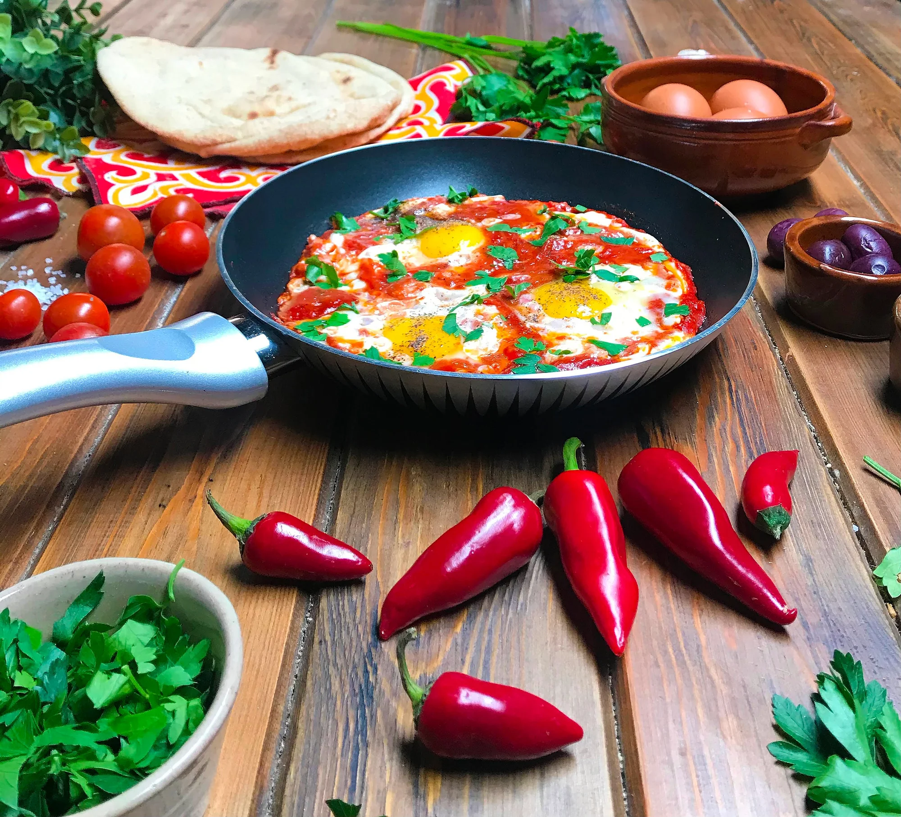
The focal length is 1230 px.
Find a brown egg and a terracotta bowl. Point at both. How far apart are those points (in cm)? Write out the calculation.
Brown egg: pixel (748, 98), depth ≈ 78.6 cm
Terracotta bowl: pixel (722, 139), depth ≈ 73.6 cm
Offset across the image ≈ 4.6 cm
Depth offset = 78.6 - 73.6 = 5.0 cm
Distance = sqrt(offset across the image^2 + depth offset^2) = sqrt(4.6^2 + 5.0^2) = 6.8 cm
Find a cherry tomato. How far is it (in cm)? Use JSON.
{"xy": [108, 229], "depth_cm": 70.7}
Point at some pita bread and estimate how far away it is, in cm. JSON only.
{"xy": [246, 96], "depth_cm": 84.1}
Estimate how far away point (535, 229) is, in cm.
70.6
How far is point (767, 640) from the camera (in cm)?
50.2
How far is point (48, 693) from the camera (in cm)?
45.2
